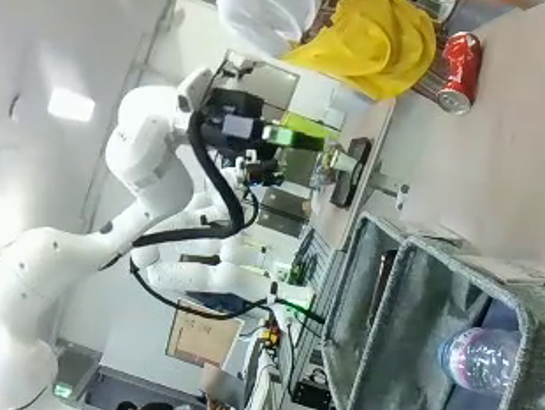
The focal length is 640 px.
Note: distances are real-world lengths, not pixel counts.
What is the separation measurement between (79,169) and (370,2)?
3004 millimetres

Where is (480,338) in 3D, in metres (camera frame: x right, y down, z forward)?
(0.165, 0.106, 0.481)

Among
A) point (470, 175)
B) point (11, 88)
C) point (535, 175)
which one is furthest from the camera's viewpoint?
point (11, 88)

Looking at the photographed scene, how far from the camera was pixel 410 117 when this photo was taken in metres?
2.318

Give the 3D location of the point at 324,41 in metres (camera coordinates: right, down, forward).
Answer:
(0.187, -0.621, 2.365)

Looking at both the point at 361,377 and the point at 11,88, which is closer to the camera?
the point at 361,377

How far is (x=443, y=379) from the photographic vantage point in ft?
1.978

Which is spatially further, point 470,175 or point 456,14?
point 456,14

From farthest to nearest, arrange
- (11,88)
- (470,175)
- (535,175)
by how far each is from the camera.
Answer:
(11,88), (470,175), (535,175)

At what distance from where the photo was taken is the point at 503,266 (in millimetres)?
472

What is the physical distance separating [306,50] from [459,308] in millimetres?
1921

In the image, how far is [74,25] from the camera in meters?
3.807

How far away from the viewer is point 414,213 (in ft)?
3.280

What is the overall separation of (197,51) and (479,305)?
5.128 meters

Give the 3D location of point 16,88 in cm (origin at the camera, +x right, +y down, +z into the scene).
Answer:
(-142.0, -65.1, 331.7)

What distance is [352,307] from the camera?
37.17 inches

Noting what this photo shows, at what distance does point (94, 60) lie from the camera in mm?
4347

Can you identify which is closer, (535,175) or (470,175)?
(535,175)

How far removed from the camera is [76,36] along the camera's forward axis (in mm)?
3915

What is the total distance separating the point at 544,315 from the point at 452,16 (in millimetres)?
3345

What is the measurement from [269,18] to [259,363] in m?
1.542

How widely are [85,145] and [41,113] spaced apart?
92.8 cm

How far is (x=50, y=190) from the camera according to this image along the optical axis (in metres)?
4.251
